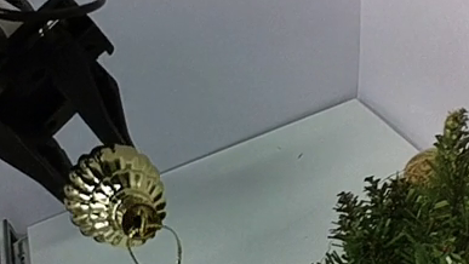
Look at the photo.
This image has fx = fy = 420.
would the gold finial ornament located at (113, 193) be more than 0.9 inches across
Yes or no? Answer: Yes.
